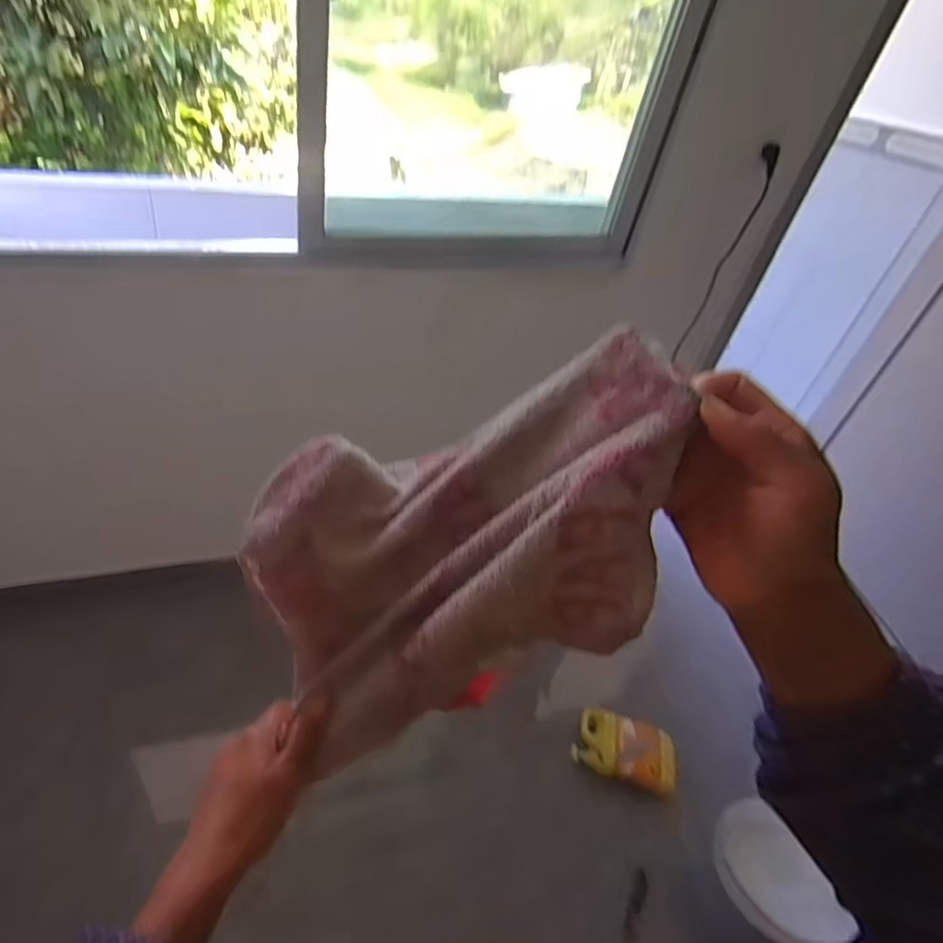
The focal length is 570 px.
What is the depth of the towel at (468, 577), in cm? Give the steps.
Edge pixels: (243, 569), (696, 401)
Real span ≈ 31.6 cm
Span in pixels = sqrt((696 - 243)^2 + (569 - 401)^2) = 483 px
Depth = focal length * real span / span in pixels = 570 * 31.6 / 483 = 37.3 cm
